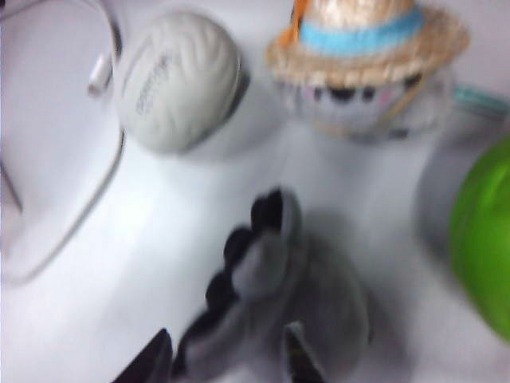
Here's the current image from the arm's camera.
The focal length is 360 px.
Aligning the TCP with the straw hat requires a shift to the right.
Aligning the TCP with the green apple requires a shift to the right.
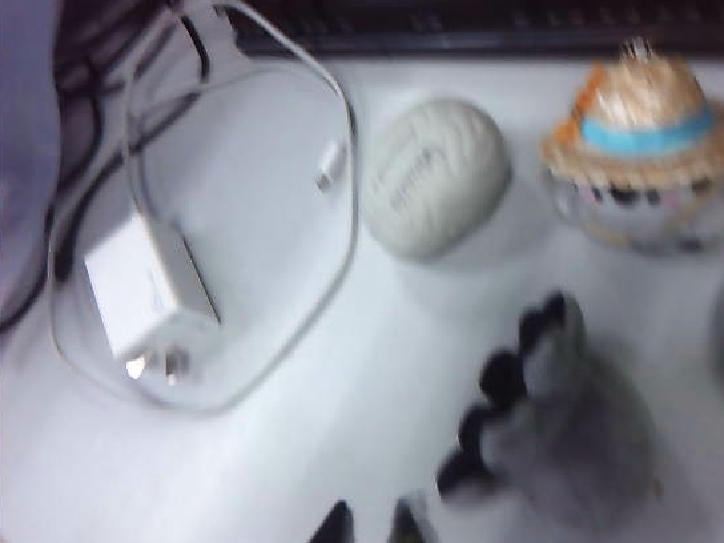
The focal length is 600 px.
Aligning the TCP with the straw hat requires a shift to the right.
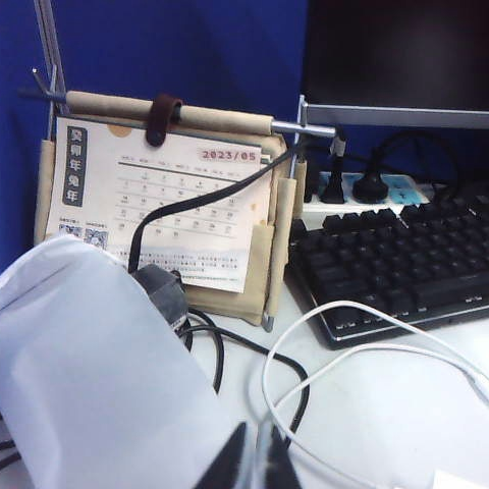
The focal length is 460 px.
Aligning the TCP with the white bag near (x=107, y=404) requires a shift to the left.
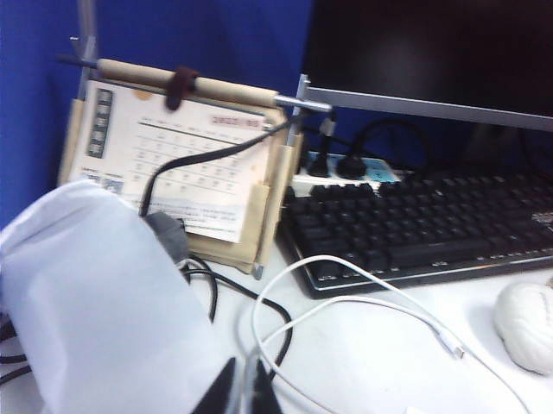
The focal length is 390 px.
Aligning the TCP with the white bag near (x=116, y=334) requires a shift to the left.
